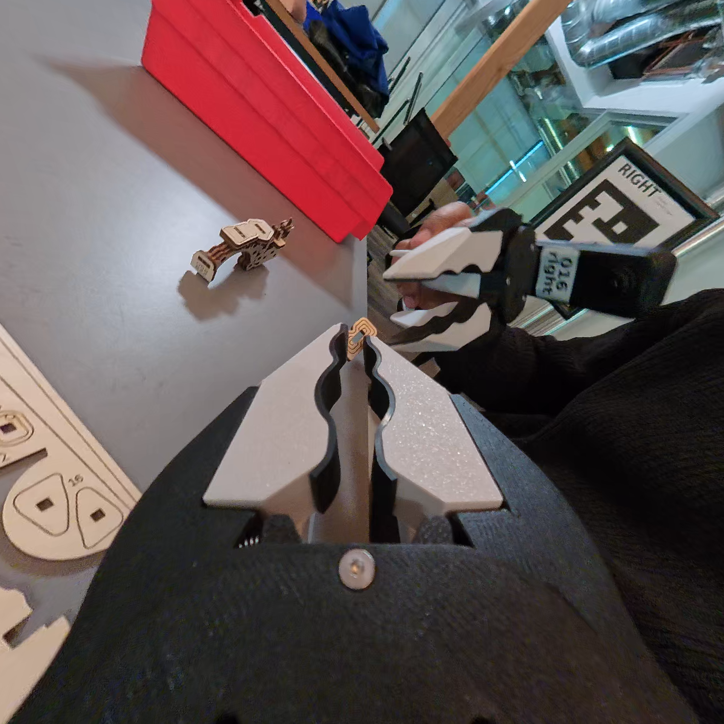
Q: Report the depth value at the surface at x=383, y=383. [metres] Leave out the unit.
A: 0.10
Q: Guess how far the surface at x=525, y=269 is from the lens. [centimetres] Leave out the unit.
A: 24
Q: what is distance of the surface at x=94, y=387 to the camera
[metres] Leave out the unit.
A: 0.13
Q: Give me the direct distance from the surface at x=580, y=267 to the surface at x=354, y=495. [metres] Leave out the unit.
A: 0.22
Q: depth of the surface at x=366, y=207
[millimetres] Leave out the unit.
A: 390
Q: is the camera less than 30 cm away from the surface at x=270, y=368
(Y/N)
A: Y
